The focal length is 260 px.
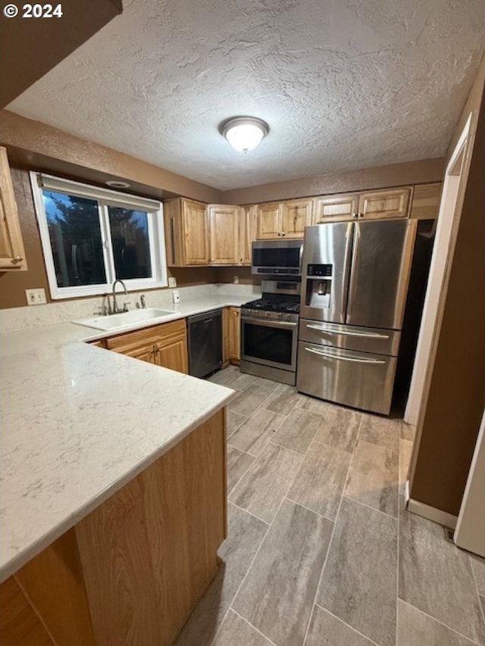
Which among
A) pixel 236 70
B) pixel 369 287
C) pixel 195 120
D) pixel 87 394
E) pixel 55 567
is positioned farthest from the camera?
pixel 369 287

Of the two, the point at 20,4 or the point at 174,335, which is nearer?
the point at 20,4

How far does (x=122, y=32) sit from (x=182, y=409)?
1539 millimetres

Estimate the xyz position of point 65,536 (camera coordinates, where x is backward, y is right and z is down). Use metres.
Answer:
(-0.62, -0.42, 0.51)

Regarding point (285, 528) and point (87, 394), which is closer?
point (87, 394)

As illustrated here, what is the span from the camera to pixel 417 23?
1036 mm

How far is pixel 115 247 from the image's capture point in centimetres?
278

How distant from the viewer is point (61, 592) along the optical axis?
73cm

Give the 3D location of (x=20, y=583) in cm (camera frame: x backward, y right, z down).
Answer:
(-101, -86, 101)

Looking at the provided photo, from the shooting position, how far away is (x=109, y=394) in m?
1.04

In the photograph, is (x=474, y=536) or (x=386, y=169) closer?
(x=474, y=536)

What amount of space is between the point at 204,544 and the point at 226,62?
219cm

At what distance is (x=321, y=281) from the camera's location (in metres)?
2.49

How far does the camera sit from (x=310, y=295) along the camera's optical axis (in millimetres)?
2584

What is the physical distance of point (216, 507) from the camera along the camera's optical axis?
116 centimetres

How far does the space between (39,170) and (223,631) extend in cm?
304

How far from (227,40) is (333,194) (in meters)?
1.98

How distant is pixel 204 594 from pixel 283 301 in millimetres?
2707

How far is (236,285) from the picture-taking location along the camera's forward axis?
3.91m

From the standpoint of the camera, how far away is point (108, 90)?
1.43 meters

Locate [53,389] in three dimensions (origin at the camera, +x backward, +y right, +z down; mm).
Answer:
(-1083, -784, 277)

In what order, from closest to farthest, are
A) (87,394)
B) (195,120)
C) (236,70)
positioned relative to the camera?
(87,394), (236,70), (195,120)

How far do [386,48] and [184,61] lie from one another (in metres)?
0.92
